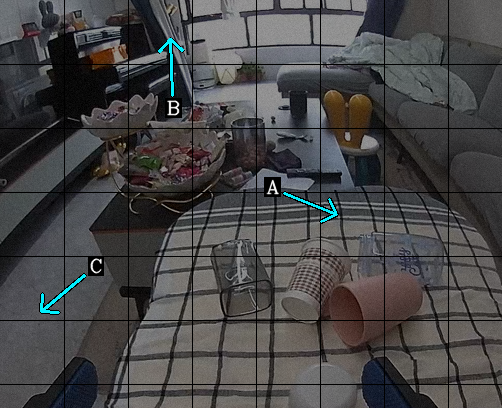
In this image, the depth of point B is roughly 307.7 centimetres.
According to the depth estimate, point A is 57.1 centimetres from the camera.
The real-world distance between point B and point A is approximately 325.5 centimetres.
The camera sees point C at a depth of 106.0 centimetres.
